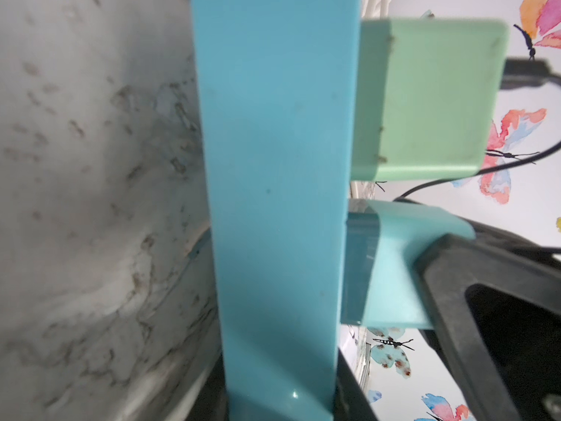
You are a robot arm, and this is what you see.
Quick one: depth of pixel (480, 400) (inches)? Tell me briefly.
The depth of pixel (480, 400) is 3.2 in.
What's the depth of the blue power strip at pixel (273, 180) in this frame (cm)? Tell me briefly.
The distance between the lens and the blue power strip at pixel (273, 180) is 5.1 cm.
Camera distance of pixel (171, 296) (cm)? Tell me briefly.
In this image, the depth of pixel (171, 296) is roughly 7.8 cm.
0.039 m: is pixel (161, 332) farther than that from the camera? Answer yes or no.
Yes
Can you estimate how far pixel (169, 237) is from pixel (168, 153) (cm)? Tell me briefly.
Between pixel (168, 153) and pixel (169, 237), the distance is 2.4 cm.
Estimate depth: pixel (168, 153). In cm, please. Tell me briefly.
Relative to the camera, pixel (168, 153) sits at a depth of 7.3 cm.
